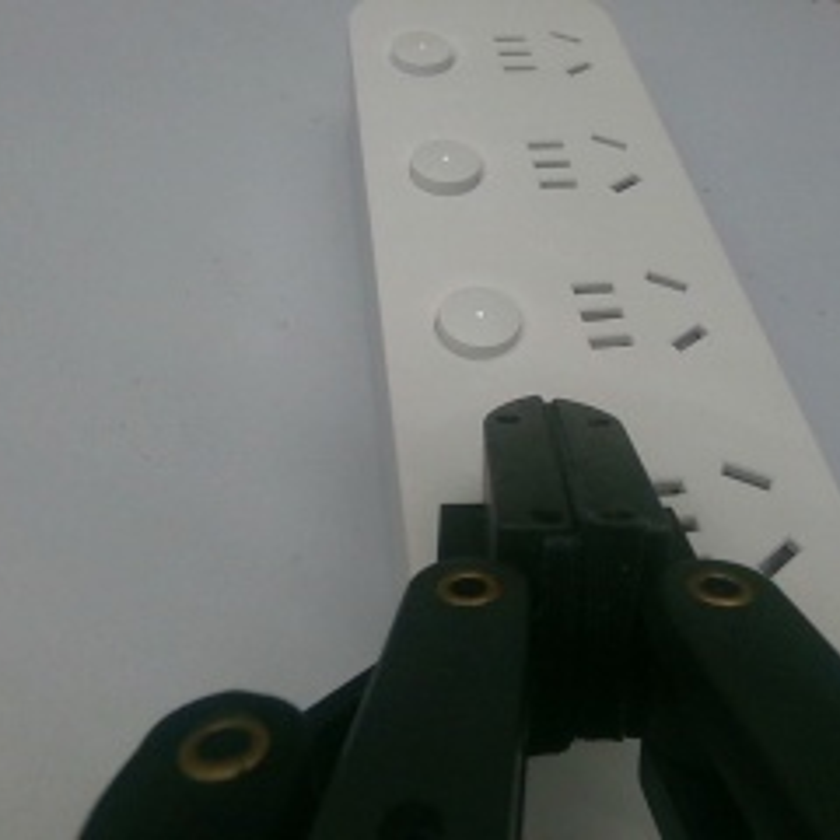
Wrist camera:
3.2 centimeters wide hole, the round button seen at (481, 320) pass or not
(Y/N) Y
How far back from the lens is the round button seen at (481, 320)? 13.1 centimeters
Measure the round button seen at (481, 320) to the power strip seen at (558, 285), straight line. 1.8 centimeters
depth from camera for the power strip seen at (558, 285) 14.0 centimeters
